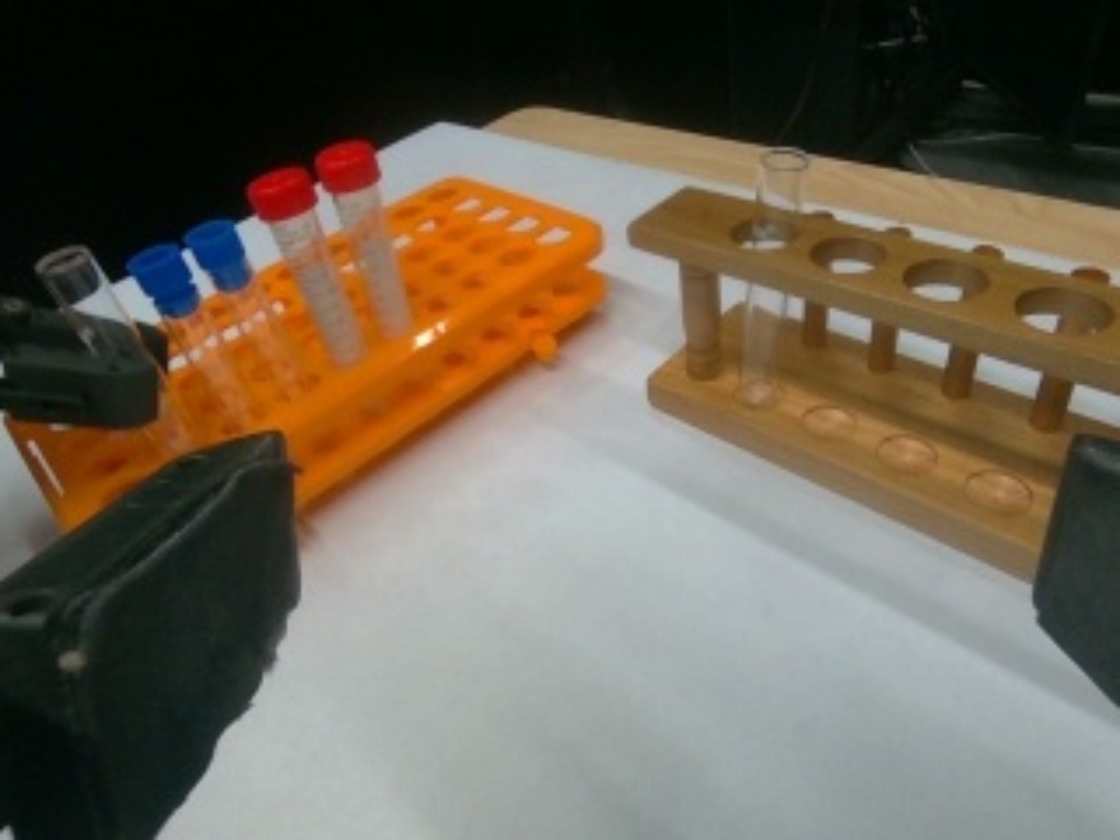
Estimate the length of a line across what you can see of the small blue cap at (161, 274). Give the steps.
Physical size ≈ 2.3 cm
Edges: (148, 248), (181, 314)
Size in the image = √((181 − 148)² + (314 − 248)²) = 74 px
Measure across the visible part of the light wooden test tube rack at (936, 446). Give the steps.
Physical size ≈ 9.0 cm
Edges: (943, 539), (1005, 259)
Size in the image = √((1005 − 943)² + (539 − 259)²) = 287 px
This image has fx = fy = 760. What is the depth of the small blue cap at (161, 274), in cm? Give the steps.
Distance = focal length × physical size ÷ size in the image = 760 × 2.3 ÷ 74 = 23.6 cm
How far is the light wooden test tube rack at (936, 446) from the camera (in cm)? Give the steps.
Distance = focal length × physical size ÷ size in the image = 760 × 9.0 ÷ 287 = 23.8 cm
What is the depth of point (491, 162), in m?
0.553
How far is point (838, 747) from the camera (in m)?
0.206
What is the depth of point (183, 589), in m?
0.066
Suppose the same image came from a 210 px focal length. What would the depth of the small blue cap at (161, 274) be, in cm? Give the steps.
Distance = focal length × physical size ÷ size in the image = 210 × 2.3 ÷ 74 = 6.5 cm
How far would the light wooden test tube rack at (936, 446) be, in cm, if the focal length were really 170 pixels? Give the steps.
Distance = focal length × physical size ÷ size in the image = 170 × 9.0 ÷ 287 = 5.3 cm
